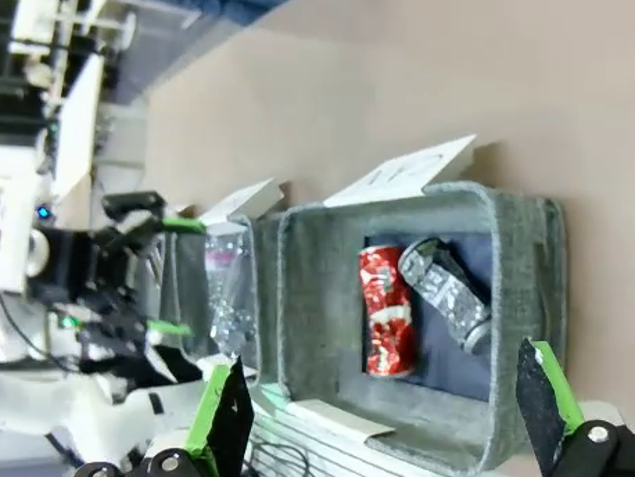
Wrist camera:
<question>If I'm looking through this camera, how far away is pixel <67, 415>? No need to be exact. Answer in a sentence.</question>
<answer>Relative to the camera, pixel <67, 415> sits at a depth of 37 inches.</answer>
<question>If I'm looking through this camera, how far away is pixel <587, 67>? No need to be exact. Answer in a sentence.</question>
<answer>Relative to the camera, pixel <587, 67> sits at a depth of 15 inches.</answer>
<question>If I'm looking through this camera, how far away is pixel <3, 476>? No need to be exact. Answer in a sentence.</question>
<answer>Relative to the camera, pixel <3, 476> sits at a depth of 169 inches.</answer>
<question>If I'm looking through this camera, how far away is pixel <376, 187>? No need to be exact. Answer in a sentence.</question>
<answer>Relative to the camera, pixel <376, 187> sits at a depth of 18 inches.</answer>
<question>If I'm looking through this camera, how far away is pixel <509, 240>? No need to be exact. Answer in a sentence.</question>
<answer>Relative to the camera, pixel <509, 240> sits at a depth of 13 inches.</answer>
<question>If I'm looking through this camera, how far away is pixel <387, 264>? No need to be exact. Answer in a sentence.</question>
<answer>Relative to the camera, pixel <387, 264> sits at a depth of 20 inches.</answer>
